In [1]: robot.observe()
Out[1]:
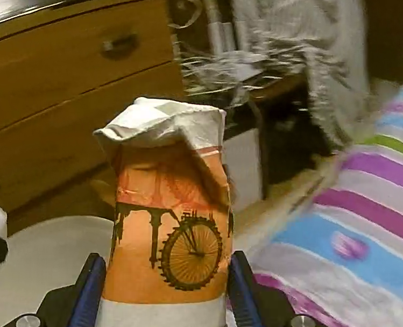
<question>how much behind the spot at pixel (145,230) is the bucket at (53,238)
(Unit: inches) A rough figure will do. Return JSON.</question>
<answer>{"answer_in": 13}</answer>
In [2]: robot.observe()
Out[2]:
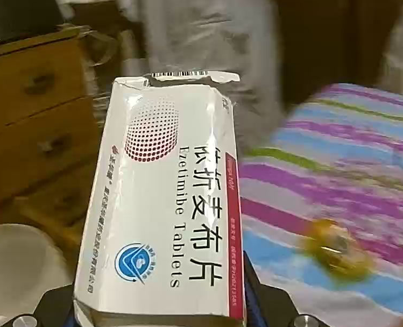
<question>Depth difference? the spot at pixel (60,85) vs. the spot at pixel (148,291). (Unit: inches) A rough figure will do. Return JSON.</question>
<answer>{"answer_in": 32}</answer>
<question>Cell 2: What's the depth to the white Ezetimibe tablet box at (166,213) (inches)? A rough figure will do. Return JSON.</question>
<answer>{"answer_in": 4}</answer>
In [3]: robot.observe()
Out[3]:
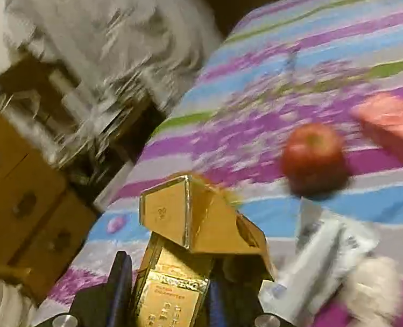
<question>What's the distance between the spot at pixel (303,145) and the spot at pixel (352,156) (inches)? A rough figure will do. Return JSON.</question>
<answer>{"answer_in": 3}</answer>
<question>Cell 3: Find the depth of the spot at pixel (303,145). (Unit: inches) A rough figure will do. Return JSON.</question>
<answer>{"answer_in": 13}</answer>
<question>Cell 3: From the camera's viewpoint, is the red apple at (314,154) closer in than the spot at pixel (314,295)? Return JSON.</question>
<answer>{"answer": false}</answer>
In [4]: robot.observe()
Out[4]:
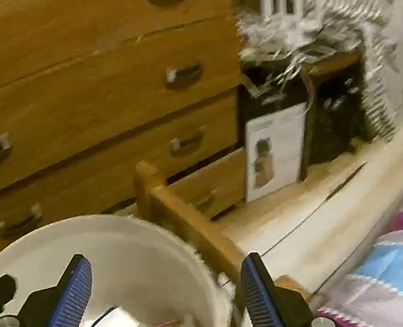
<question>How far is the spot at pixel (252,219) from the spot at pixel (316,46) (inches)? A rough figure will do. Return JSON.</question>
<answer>{"answer_in": 26}</answer>
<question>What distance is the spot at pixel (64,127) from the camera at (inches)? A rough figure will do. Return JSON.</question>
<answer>{"answer_in": 24}</answer>
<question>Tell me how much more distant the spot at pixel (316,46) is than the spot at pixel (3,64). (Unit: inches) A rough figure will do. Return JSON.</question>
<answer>{"answer_in": 25}</answer>
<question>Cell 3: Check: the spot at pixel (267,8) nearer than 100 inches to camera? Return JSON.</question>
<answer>{"answer": true}</answer>
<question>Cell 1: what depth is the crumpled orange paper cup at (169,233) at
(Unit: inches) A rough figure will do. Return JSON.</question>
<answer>{"answer_in": 4}</answer>
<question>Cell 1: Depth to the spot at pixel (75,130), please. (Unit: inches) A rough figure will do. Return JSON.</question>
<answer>{"answer_in": 30}</answer>
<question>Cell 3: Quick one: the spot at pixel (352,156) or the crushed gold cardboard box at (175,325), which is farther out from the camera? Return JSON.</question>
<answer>{"answer": "spot at pixel (352,156)"}</answer>
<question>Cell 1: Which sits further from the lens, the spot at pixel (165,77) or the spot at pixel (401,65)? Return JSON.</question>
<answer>{"answer": "spot at pixel (401,65)"}</answer>
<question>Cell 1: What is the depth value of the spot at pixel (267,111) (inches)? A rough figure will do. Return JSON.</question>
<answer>{"answer_in": 46}</answer>
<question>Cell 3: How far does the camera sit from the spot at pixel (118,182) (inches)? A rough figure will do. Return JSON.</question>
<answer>{"answer_in": 50}</answer>
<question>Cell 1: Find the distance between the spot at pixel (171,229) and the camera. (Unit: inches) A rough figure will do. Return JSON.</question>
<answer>{"answer_in": 4}</answer>
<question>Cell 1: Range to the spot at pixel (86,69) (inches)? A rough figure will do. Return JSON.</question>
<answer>{"answer_in": 29}</answer>
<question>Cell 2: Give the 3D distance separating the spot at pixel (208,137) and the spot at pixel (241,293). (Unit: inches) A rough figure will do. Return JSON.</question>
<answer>{"answer_in": 2}</answer>
